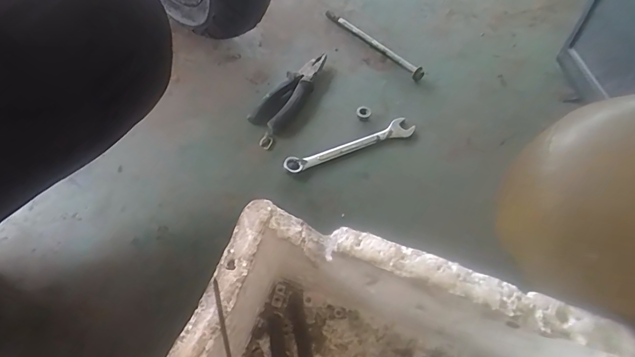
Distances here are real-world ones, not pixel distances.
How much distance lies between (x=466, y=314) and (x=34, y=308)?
0.445m

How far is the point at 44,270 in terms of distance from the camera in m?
0.474

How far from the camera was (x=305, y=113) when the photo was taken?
1.990 ft

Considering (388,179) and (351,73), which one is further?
(351,73)

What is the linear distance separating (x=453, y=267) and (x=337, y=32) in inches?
20.85

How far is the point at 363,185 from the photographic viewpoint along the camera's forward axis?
0.560 metres

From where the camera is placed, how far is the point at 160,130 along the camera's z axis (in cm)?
60.5

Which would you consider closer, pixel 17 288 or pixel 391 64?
pixel 17 288

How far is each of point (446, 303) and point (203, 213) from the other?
323mm

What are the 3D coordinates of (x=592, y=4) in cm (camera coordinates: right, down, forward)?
(40.2, -25.5, 59.3)

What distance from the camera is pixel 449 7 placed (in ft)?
2.445

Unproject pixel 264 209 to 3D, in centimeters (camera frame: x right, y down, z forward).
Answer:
(-4.5, 2.6, 34.3)

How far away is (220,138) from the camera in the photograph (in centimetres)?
59.0

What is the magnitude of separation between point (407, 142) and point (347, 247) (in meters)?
0.299

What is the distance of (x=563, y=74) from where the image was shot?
0.640 meters

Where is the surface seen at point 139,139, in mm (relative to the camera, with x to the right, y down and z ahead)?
(-257, -57, 585)

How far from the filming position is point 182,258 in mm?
485

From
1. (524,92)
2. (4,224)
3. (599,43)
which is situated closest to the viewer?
(4,224)

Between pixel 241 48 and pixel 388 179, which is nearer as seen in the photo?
pixel 388 179

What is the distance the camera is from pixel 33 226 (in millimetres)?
506

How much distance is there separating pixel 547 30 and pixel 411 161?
401 mm

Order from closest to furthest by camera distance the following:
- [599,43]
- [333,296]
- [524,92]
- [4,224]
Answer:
1. [333,296]
2. [4,224]
3. [599,43]
4. [524,92]

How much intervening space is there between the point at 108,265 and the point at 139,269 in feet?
0.126
